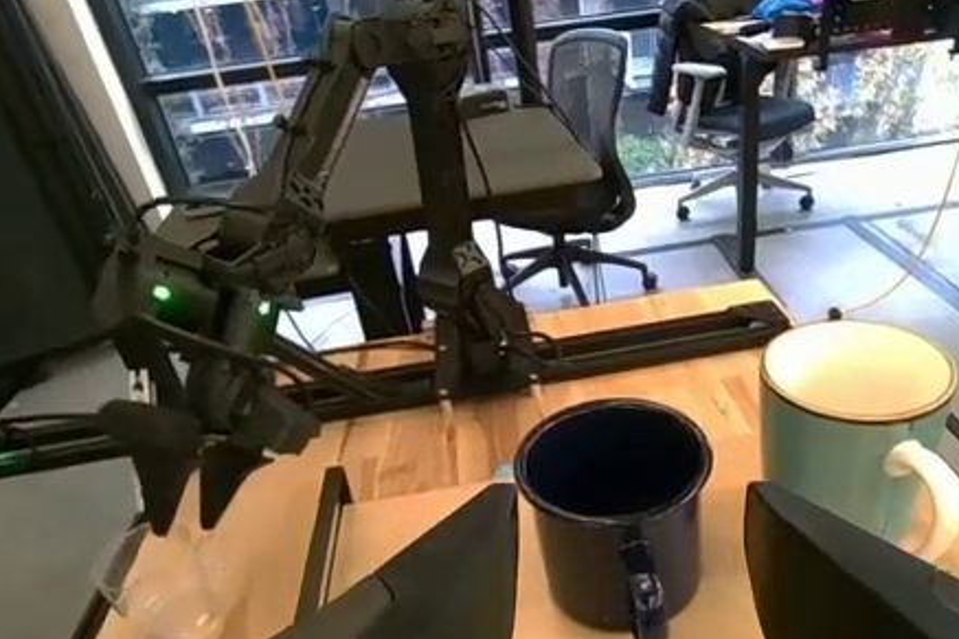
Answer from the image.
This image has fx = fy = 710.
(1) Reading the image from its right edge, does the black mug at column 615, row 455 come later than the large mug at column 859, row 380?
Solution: Yes.
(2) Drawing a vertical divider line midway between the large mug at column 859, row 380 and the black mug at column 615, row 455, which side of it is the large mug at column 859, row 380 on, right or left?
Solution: Right.
